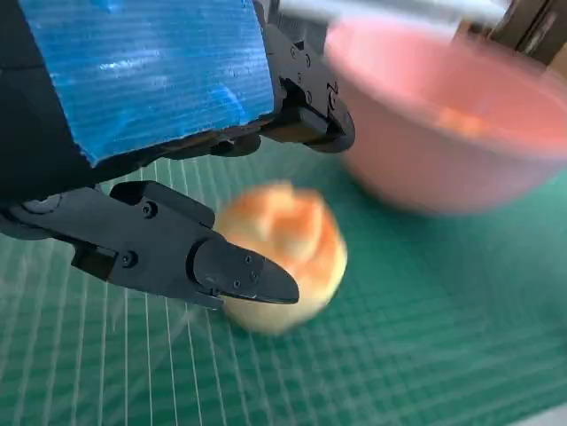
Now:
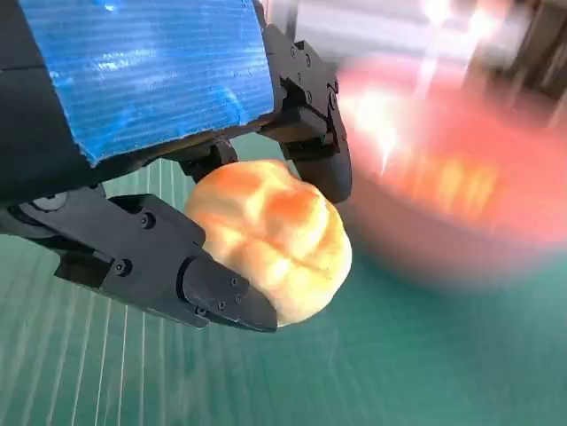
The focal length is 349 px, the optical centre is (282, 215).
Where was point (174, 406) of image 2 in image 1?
[179, 329]
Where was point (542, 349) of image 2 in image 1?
[521, 286]
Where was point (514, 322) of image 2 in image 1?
[496, 263]
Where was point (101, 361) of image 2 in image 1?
[104, 290]
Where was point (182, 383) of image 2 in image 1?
[185, 310]
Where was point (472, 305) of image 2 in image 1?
[459, 248]
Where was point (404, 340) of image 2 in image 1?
[396, 276]
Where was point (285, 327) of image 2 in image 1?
hidden
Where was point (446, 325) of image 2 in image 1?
[435, 264]
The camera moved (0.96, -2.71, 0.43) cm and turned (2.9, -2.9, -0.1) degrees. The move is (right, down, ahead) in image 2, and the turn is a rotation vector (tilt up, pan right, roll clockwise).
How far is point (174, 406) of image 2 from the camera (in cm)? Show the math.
Same point in image 1: (179, 329)
Lens distortion: small
Without the rotation = (179, 329) rotated by (-2.9, 2.9, 0.1) degrees = (196, 347)
Disparity in y = 347 - 406 = -59 px
Pixels from centre = 347 - 215 = 132 px
Depth = (focal length * move down - pixels from centre * move ahead) / disparity = (349 * (-2.71) - 132 * 0.43) / (-59) = (-945.79 - 56.76) / (-59) = -1002.55 / (-59) = 17.0 cm
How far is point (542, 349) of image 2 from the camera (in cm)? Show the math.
Same point in image 1: (521, 286)
Lens distortion: small
Without the rotation = (521, 286) rotated by (-2.9, 2.9, 0.1) degrees = (551, 308)
Disparity in y = 308 - 349 = -41 px
Pixels from centre = 308 - 215 = 93 px
Depth = (focal length * move down - pixels from centre * move ahead) / disparity = (349 * (-2.71) - 93 * 0.43) / (-41) = (-945.79 - 39.99) / (-41) = -985.78 / (-41) = 24.0 cm
